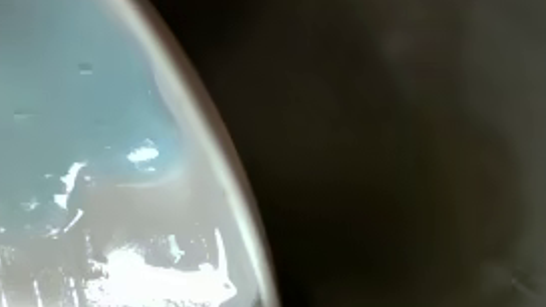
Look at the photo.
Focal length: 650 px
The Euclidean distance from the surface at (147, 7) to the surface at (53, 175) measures 3 centimeters.
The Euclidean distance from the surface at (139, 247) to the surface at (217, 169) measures 2 centimeters.
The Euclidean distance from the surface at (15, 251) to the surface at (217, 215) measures 4 centimeters.
